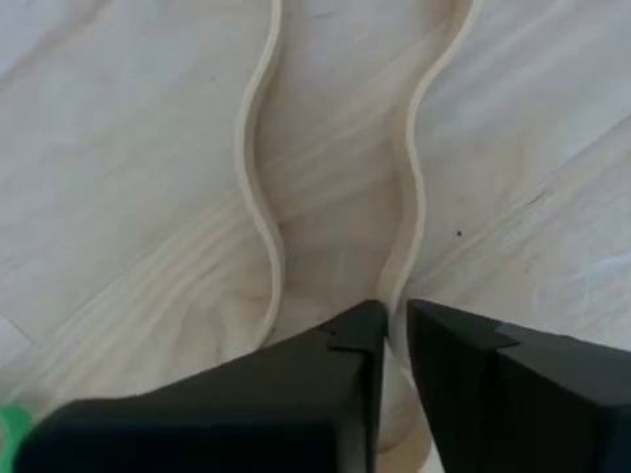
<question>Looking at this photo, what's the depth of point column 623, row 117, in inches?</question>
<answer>4.1 in</answer>
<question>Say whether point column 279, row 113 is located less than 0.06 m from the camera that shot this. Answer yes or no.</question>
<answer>no</answer>
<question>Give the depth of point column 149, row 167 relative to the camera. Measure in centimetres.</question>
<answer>10.3 cm</answer>
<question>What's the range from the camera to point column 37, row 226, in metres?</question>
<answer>0.105 m</answer>
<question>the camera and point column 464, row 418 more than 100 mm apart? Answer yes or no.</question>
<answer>no</answer>
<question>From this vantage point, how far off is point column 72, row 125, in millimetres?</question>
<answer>101 mm</answer>
